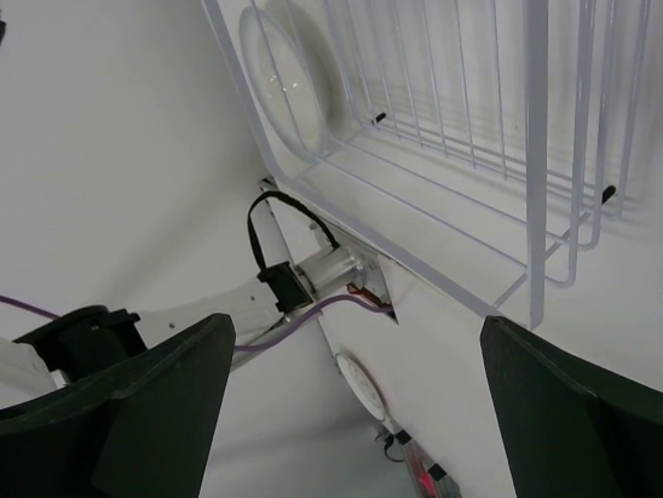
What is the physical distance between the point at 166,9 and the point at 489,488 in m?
0.952

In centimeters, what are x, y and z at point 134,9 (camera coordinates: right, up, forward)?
(-31.9, 39.0, 79.6)

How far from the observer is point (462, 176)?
15.67 inches

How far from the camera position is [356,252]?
0.692m

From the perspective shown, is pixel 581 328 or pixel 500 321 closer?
pixel 500 321

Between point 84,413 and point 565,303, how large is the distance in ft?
1.198

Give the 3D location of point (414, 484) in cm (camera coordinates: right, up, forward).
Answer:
(21.0, -59.3, 117.6)

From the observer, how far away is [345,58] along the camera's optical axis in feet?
1.517

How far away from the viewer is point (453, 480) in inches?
37.16

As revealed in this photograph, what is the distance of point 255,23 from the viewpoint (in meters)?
0.550

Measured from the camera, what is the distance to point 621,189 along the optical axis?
272mm

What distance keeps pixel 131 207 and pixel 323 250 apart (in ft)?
1.362

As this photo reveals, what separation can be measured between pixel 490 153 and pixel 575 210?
3.38 inches

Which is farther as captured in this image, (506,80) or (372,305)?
(372,305)

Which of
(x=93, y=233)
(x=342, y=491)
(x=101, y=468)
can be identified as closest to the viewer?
(x=101, y=468)

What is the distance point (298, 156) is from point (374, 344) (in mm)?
387

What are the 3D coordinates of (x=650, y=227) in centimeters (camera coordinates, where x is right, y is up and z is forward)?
(18.8, 1.3, 26.8)

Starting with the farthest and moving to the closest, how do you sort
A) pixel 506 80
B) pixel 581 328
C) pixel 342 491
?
pixel 342 491
pixel 581 328
pixel 506 80

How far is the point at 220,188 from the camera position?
0.981 m

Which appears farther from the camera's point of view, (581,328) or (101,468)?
(581,328)

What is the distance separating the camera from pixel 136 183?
0.901 meters

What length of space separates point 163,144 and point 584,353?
78.4 cm

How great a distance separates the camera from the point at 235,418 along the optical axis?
1241 millimetres
